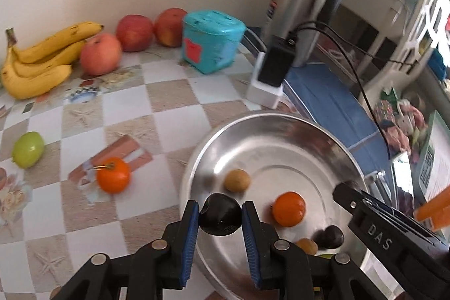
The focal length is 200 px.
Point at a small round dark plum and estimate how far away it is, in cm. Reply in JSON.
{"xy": [220, 215], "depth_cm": 12.1}
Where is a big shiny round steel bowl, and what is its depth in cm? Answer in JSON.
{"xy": [280, 127], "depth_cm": 25.0}
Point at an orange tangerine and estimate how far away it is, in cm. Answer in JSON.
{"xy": [289, 208], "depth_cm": 18.6}
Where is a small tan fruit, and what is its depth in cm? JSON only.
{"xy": [238, 180], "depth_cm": 20.1}
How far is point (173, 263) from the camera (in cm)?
7.3
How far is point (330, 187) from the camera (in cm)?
23.8
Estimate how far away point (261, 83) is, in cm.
28.0
